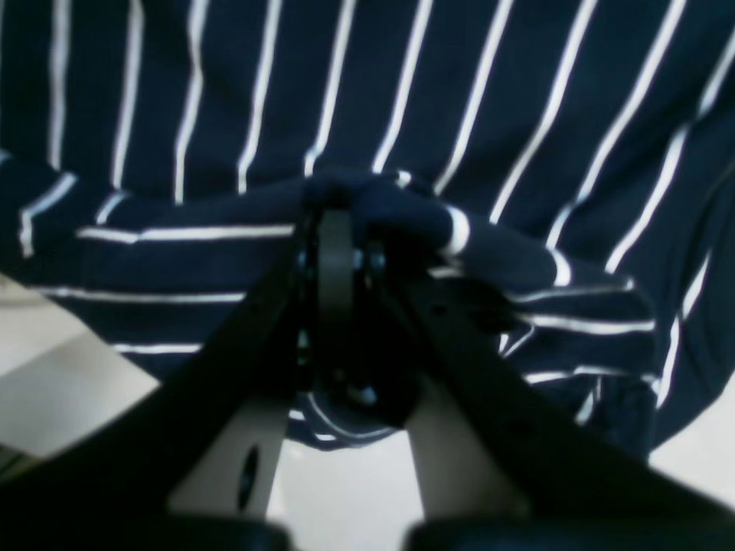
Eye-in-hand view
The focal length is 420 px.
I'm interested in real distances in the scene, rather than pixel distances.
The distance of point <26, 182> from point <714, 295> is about 27.7 centimetres.
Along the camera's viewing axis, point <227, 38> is 15.0 centimetres out.
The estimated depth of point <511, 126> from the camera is 15.1 centimetres.
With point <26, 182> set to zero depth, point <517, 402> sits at -9.9 centimetres.
